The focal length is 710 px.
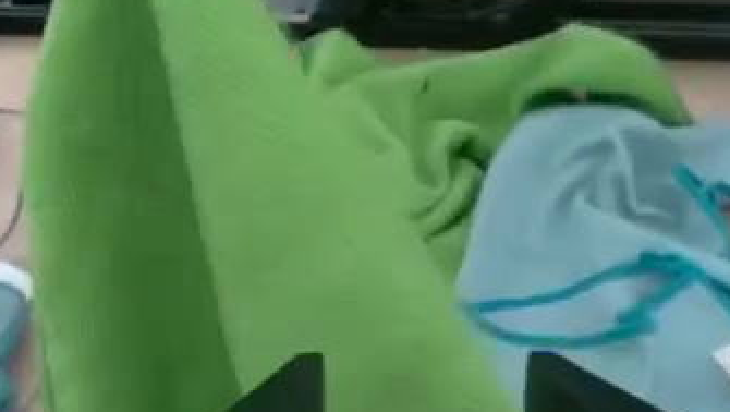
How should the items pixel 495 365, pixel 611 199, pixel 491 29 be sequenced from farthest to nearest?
1. pixel 491 29
2. pixel 611 199
3. pixel 495 365

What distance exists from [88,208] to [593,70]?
31.7 cm

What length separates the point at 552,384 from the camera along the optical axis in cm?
9.2

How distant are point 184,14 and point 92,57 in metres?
0.031

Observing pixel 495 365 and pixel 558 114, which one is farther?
pixel 558 114

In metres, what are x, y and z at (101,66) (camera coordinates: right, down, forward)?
(-0.071, -0.037, 0.192)

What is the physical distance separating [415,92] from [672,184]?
167 mm

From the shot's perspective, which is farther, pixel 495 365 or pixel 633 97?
pixel 633 97

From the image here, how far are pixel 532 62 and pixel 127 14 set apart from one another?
0.317 m

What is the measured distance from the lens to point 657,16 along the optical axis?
1.855 ft

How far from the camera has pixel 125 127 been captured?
196 millimetres

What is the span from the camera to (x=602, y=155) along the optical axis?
0.395m

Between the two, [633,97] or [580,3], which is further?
[580,3]

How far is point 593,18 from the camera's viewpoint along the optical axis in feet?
1.873

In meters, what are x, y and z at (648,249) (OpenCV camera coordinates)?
(0.145, 0.023, 0.359)

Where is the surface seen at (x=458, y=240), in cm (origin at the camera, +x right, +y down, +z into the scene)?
(5.2, 2.0, 39.2)

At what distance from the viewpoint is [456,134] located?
1.407 ft

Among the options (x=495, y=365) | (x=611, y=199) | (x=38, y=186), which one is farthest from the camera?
(x=611, y=199)

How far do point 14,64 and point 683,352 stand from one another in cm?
57.5

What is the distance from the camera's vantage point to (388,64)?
1.842 feet

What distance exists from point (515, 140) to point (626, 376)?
0.532ft

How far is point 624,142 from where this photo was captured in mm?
391

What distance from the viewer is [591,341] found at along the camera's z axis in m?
0.330
